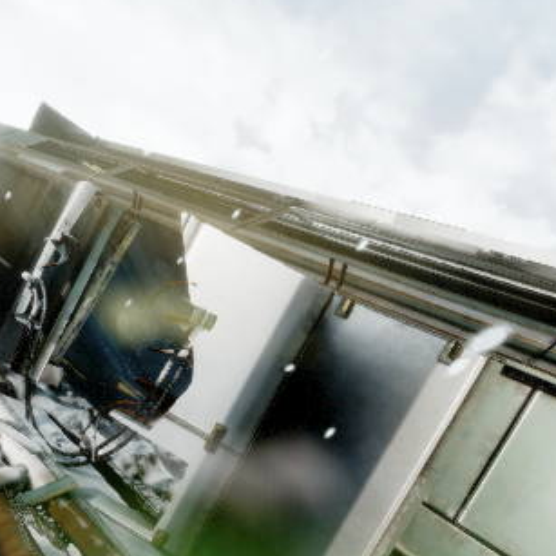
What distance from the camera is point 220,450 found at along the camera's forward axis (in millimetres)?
4825

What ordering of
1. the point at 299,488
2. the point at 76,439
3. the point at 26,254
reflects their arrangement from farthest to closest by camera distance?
the point at 26,254, the point at 76,439, the point at 299,488

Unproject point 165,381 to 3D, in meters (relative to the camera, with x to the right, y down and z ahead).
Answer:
(-3.03, 2.81, 15.04)

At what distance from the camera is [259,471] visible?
477cm

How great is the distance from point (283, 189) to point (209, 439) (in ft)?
20.5

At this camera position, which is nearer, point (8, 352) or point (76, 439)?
point (76, 439)

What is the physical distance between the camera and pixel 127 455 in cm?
631

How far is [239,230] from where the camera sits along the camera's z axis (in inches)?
266

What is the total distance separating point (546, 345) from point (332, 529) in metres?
2.02

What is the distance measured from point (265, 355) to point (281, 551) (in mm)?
1610

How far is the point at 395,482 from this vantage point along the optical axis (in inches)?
162

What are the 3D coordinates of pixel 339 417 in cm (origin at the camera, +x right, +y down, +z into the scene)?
(48, 113, 457)

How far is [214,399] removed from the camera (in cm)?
488

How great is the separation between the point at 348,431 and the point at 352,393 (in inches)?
12.0

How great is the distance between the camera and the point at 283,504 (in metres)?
4.52

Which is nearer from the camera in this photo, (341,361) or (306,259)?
(341,361)

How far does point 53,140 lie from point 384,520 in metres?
10.5

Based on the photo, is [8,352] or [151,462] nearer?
[151,462]

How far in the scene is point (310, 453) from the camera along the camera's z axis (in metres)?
4.58

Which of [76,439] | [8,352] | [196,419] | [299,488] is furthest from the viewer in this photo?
[8,352]

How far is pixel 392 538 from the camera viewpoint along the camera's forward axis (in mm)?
3939

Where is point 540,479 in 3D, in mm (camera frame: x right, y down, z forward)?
(1538, 1215, 3499)

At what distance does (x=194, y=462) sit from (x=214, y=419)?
0.42 meters
